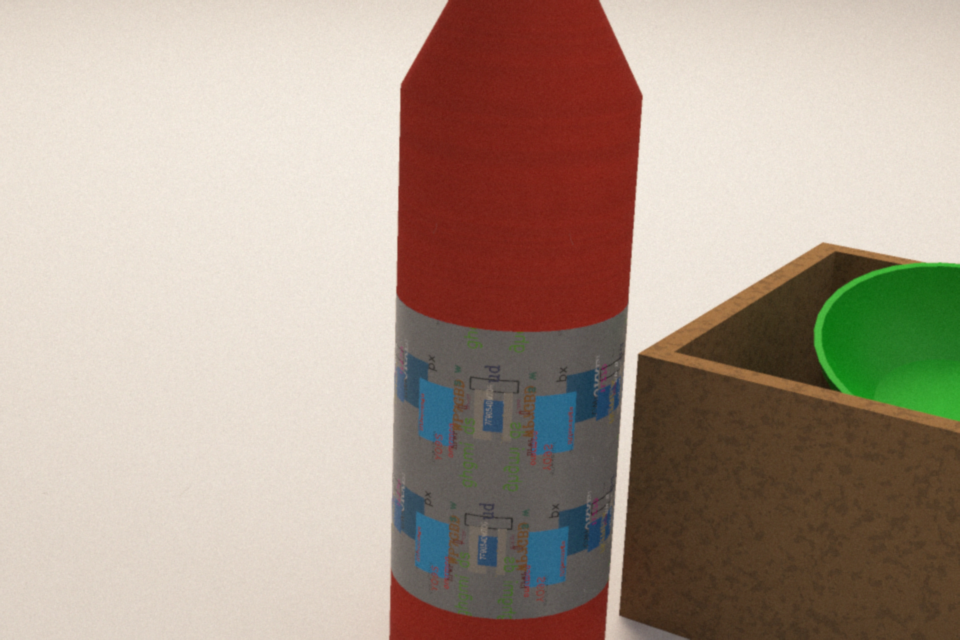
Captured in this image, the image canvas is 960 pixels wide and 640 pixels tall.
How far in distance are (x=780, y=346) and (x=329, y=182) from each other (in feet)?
2.160

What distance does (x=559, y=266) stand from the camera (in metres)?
0.579

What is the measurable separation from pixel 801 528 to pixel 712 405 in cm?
5.9

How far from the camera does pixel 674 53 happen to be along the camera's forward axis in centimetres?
198.7

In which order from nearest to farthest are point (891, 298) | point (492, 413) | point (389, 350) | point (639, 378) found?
1. point (492, 413)
2. point (639, 378)
3. point (891, 298)
4. point (389, 350)

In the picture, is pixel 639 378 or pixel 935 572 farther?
pixel 639 378

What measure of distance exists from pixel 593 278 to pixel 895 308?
0.210 meters

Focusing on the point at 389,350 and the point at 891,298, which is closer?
the point at 891,298

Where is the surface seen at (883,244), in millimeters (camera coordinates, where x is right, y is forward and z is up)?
(305, 1254, 57)

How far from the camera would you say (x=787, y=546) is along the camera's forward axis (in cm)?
65.5

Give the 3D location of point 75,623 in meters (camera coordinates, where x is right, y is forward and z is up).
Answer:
(-0.168, 0.687, -0.126)

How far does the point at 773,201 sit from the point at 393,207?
0.315m

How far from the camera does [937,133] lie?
1.624 meters

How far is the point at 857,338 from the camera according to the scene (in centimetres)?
72.9

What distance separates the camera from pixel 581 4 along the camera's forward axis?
22.54 inches

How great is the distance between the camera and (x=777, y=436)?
644 mm

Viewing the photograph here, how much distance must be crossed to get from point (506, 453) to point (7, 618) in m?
0.237

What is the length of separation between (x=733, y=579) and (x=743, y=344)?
0.115 m

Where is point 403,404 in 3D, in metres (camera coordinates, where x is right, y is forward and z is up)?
(-0.029, 0.620, -0.032)

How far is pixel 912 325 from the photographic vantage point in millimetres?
741

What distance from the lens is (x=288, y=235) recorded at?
1220 millimetres

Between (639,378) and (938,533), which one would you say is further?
(639,378)

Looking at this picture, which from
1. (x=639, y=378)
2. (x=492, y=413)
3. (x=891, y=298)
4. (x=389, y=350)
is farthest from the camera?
(x=389, y=350)
